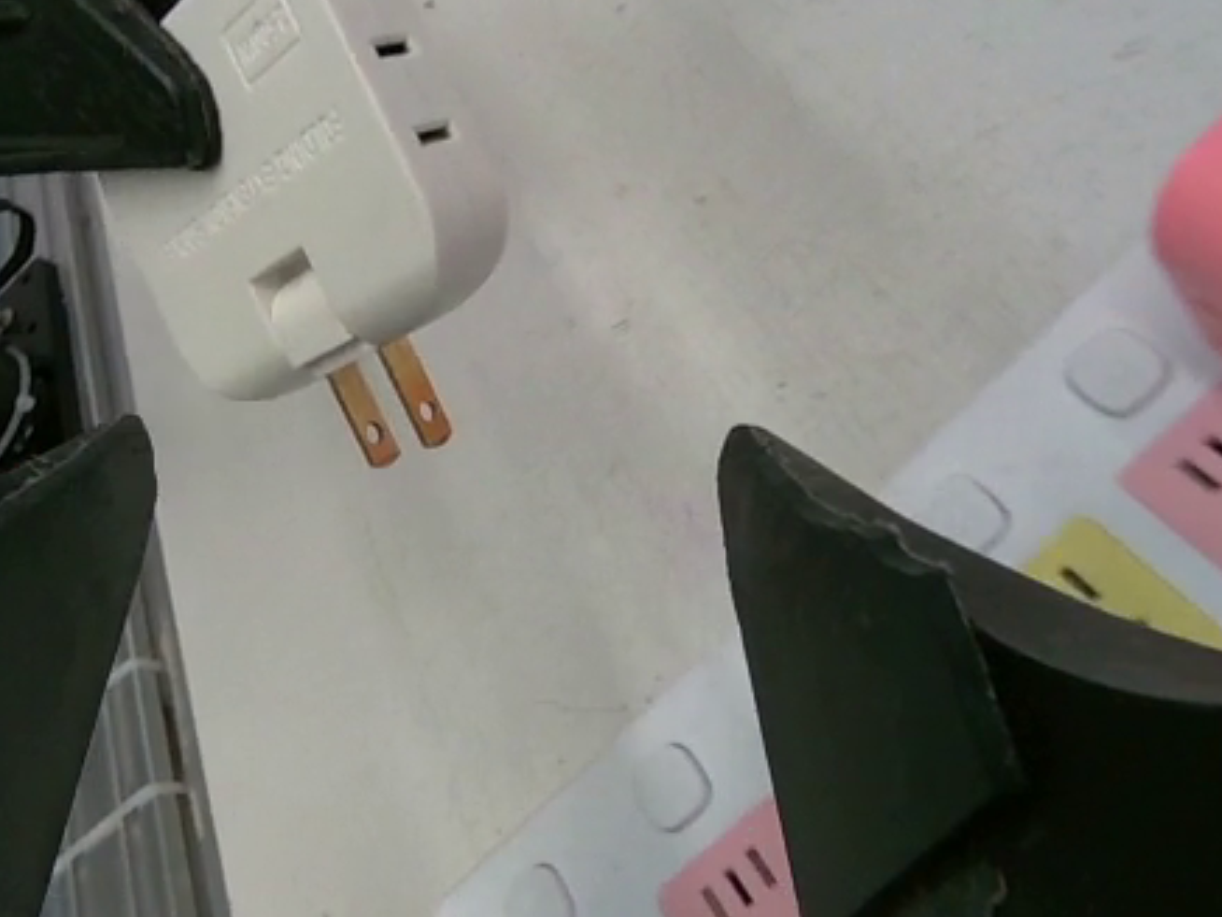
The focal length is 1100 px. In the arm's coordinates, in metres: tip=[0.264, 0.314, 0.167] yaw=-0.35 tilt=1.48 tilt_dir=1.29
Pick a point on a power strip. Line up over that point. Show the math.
Power strip: pixel (1198, 508)
Spot straight below the gripper: (846, 687)
Error right in the picture ≈ 0.081 m
Error up in the picture ≈ 0.012 m
Picture right, in the arm's axes = (cos(yaw), sin(yaw)) = (cos(-0.35), sin(-0.35)) = (0.939, -0.343)
Picture up, in the arm's axes = (-sin(yaw), cos(yaw)) = (0.343, 0.939)
Move = error right * picture right + error up * picture up = 0.081 * (0.939, -0.343) + 0.012 * (0.343, 0.939) = (0.080, -0.017) m
Goal = tip + move = (0.264, 0.314) + (0.080, -0.017) = (0.344, 0.297) m
Distance to move = sqrt(0.080^2 + (-0.017)^2) = 0.082 m
Lined up before the move (within 0.02 m)? 0.082 >= 0.02, so no
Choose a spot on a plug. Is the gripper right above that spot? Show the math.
Plug: pixel (346, 225)
Spot straight below the gripper: (846, 687)
Error right in the picture ≈ 0.000 m
Error up in the picture ≈ 0.026 m
Picture right, in the arm's axes = (cos(yaw), sin(yaw)) = (cos(-0.35), sin(-0.35)) = (0.939, -0.343)
Picture up, in the arm's axes = (-sin(yaw), cos(yaw)) = (0.343, 0.939)
Move = error right * picture right + error up * picture up = 0.000 * (0.939, -0.343) + 0.026 * (0.343, 0.939) = (0.009, 0.024) m
Goal = tip + move = (0.264, 0.314) + (0.009, 0.024) = (0.273, 0.338) m
Distance to move = sqrt(0.009^2 + 0.024^2) = 0.026 m
Lined up (within 0.02 m)? 0.026 >= 0.02, so no
